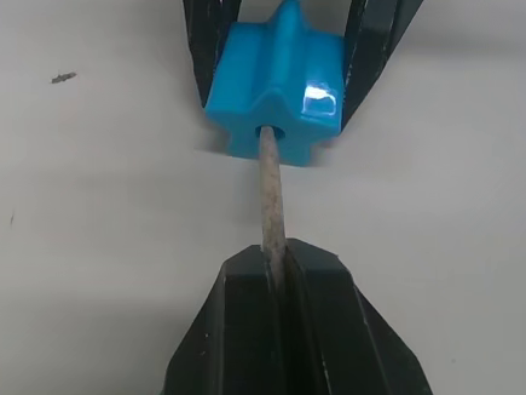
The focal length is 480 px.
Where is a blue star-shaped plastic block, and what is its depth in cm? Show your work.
Pixel: (278, 70)
Edges: (217, 70), (342, 88)
Size in the image = sqrt((342 - 217)^2 + (88 - 70)^2) = 126 px
Real size ≈ 3.1 cm
Distance = focal length * real size / size in the image = 480 * 3.1 / 126 = 11.8 cm
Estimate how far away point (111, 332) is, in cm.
11.3
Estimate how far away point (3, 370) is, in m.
0.11
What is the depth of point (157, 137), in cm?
13.3
